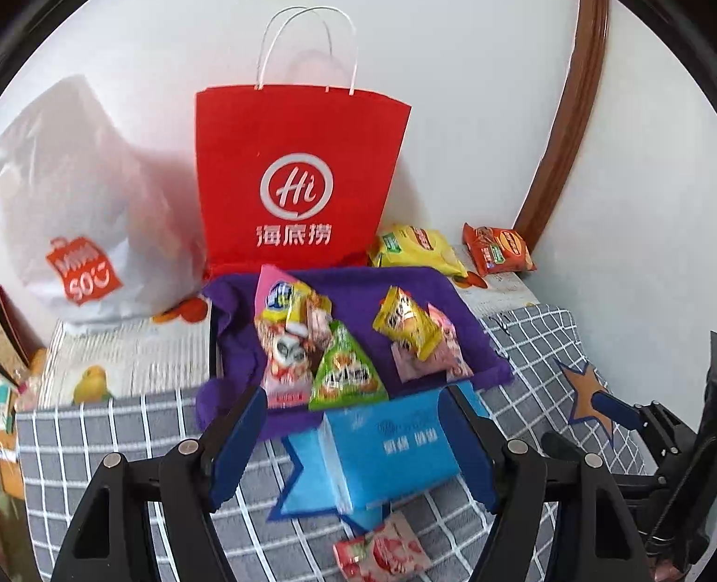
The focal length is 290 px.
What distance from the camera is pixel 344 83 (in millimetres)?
338

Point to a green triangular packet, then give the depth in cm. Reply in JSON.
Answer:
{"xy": [346, 371], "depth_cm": 26.1}

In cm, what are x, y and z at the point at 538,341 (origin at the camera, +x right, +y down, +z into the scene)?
(31.5, 8.2, 42.4)

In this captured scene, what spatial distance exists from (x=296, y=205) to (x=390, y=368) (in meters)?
0.22

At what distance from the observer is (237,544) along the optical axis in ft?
0.51

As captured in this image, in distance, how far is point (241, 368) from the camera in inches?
11.17

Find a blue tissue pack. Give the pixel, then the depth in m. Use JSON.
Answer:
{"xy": [395, 452], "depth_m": 0.202}

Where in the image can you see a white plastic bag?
(78, 214)

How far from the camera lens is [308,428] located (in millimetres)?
242

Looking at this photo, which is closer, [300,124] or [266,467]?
[266,467]

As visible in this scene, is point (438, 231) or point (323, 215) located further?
point (438, 231)

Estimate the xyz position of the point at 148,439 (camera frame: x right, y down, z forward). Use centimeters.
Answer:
(-20.8, 14.2, 19.8)

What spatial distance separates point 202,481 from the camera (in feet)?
0.18

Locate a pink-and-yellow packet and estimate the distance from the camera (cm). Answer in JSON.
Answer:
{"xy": [276, 294], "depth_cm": 29.9}

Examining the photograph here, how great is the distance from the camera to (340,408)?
25.0 cm

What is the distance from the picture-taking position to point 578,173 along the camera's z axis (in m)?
0.48

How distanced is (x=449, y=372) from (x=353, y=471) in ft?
0.61

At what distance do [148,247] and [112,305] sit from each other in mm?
95

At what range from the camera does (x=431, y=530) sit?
19.4 cm

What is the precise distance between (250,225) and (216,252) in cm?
5.8

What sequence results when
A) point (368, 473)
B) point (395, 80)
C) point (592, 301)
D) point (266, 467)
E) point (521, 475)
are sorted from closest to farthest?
point (521, 475) → point (368, 473) → point (266, 467) → point (395, 80) → point (592, 301)
